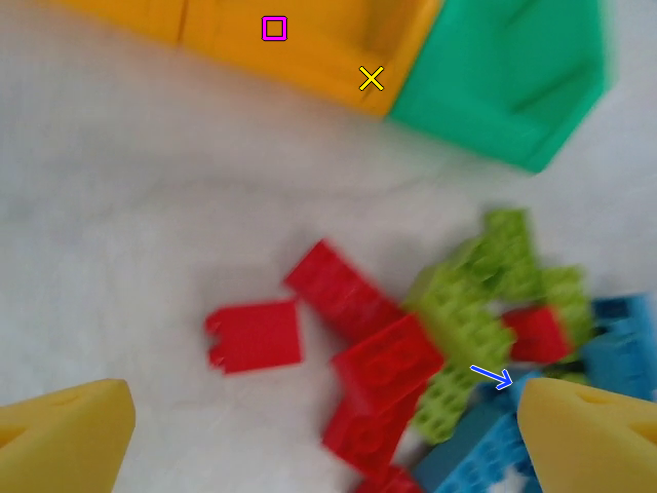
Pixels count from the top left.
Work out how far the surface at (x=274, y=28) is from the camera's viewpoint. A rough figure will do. Estimated at 0.21m.
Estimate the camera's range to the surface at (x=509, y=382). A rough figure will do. The depth is 0.24m.
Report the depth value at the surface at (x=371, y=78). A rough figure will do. Maybe 0.23m.
